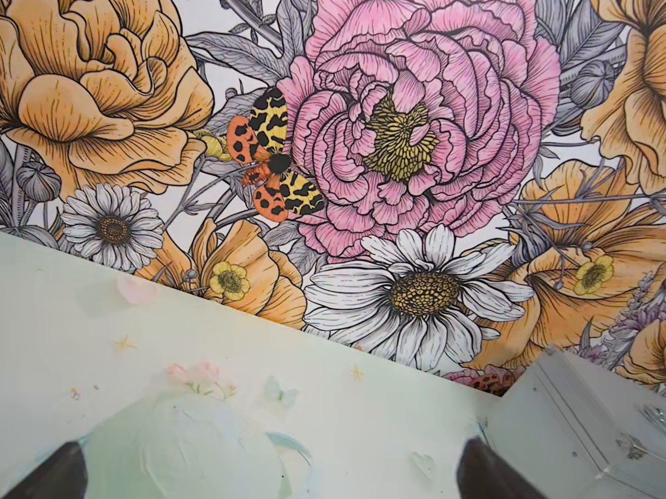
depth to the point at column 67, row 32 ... 0.37 m
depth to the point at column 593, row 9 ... 0.46 m
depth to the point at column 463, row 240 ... 0.57 m
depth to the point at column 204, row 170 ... 0.46 m
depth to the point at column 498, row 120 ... 0.50 m
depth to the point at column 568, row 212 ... 0.58 m
